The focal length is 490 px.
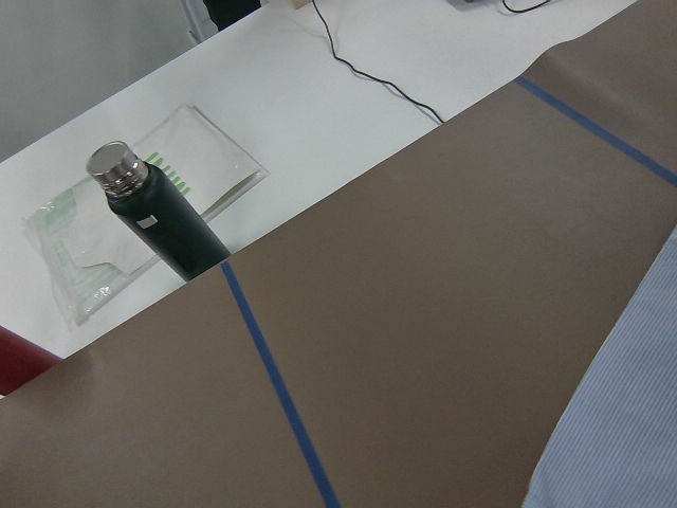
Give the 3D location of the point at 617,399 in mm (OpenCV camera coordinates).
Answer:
(205, 105, 362)

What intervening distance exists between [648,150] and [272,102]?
603 millimetres

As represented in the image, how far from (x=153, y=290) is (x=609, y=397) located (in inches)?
22.67

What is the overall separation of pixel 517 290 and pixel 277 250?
0.822ft

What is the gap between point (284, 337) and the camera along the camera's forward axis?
18.74 inches

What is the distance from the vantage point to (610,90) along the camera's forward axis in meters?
0.53

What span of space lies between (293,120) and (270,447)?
567mm

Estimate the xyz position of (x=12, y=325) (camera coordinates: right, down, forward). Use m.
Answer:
(-0.493, 0.103, 0.739)

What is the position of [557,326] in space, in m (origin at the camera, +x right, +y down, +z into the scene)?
(0.181, 0.058, 0.407)

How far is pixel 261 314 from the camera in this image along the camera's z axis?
0.50 metres

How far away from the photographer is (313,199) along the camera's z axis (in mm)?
713

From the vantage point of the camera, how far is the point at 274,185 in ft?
2.47

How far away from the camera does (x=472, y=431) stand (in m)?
0.38

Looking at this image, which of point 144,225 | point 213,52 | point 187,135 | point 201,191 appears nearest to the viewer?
point 144,225

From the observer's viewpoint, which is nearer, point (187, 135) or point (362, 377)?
point (362, 377)

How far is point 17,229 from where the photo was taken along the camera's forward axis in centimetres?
86.7

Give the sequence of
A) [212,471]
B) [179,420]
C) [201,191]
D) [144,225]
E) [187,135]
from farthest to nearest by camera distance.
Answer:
[187,135] → [201,191] → [144,225] → [179,420] → [212,471]

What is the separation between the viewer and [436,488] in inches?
14.43

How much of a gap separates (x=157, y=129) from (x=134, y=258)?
0.30m

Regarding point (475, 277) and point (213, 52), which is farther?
point (213, 52)

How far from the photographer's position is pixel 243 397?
0.45 m

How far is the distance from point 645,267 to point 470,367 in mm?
171

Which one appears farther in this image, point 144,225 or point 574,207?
point 144,225
